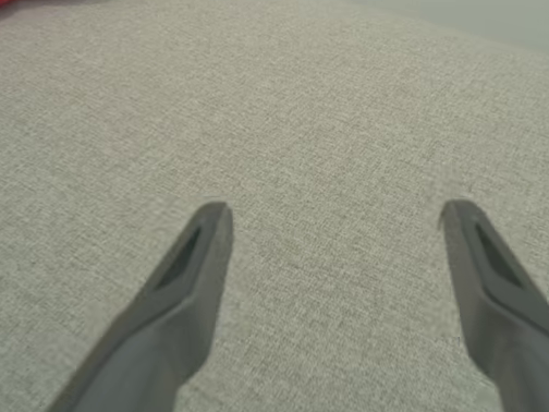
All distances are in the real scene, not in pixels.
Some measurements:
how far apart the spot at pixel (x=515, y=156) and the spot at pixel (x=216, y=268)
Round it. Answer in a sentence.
The distance separating the spot at pixel (x=515, y=156) and the spot at pixel (x=216, y=268) is roughly 0.19 m.

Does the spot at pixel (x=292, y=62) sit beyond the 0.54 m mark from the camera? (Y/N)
N

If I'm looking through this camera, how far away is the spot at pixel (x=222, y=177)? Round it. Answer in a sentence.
In this image, the depth of the spot at pixel (x=222, y=177) is roughly 0.23 m.

